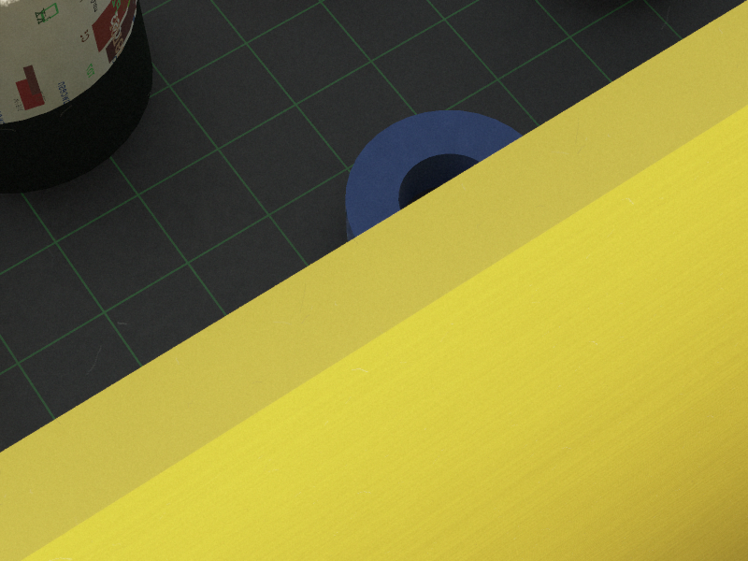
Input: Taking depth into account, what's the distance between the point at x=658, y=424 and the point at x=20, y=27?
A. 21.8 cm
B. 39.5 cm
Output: A. 21.8 cm
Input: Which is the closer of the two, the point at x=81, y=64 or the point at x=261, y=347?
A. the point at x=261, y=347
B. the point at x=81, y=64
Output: A. the point at x=261, y=347
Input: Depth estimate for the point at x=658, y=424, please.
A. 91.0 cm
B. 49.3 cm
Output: B. 49.3 cm
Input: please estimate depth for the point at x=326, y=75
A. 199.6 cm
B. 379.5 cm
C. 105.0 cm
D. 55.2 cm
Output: D. 55.2 cm
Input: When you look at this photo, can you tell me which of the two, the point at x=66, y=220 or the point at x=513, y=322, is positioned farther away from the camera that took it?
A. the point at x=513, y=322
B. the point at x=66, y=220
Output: B. the point at x=66, y=220
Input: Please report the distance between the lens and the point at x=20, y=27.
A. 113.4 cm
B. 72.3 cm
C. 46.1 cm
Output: C. 46.1 cm
